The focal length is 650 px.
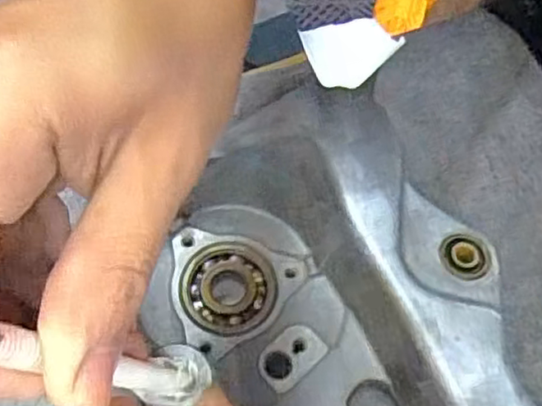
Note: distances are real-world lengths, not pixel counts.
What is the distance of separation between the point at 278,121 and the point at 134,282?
0.529ft

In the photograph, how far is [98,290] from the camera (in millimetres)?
139

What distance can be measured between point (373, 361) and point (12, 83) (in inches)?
9.17

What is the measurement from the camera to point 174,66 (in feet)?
0.46

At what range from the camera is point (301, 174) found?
0.30 m

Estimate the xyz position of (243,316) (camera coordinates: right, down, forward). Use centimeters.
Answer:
(-1.4, 5.4, 31.9)

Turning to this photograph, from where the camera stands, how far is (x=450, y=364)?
264mm

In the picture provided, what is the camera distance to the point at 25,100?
4.72 inches

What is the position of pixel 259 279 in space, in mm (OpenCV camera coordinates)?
(-6, 38, 329)

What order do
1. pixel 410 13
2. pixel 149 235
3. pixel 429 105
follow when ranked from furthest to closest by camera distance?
pixel 410 13, pixel 429 105, pixel 149 235

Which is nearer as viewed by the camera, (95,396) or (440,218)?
(95,396)

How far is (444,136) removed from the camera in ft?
1.20

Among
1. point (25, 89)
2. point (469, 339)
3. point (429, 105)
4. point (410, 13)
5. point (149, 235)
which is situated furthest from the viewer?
point (410, 13)

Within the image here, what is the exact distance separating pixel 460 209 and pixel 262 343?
134 millimetres

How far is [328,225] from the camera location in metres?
0.30

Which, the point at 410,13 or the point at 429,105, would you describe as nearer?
the point at 429,105

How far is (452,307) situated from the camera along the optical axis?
0.27 metres

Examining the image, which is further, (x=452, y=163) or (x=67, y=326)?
(x=452, y=163)

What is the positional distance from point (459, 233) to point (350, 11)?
83.5 cm

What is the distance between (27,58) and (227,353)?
8.34 inches

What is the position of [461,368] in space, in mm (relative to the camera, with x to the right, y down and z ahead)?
(74, 64, 263)

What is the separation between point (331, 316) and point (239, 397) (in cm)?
5.8

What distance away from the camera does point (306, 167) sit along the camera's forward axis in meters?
0.29
